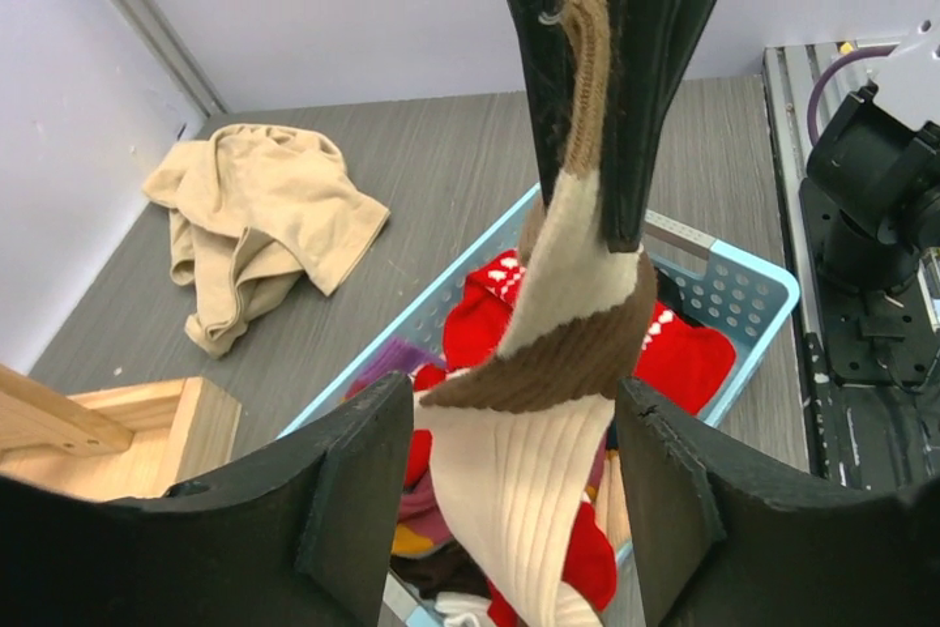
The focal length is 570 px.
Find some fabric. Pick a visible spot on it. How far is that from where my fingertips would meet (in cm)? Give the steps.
Where the fingertips would meet: at (512, 384), depth ≈ 14.9 cm
Fabric: at (274, 218), depth ≈ 52.3 cm
Ahead = object depth - fingertip depth = 52.3 - 14.9 = 37.4 cm
Right of the fingertips ≈ -22.7 cm
Down from the fingertips ≈ -10.9 cm
Straight-line distance = √(ahead² + right² + down²) = √(37.4² + (-22.7)² + (-10.9)²) = 45.1 cm
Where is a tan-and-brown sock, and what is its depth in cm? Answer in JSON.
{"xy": [516, 417], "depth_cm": 17.0}
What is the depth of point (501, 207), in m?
0.558
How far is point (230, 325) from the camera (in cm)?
48.4
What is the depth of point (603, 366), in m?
0.154
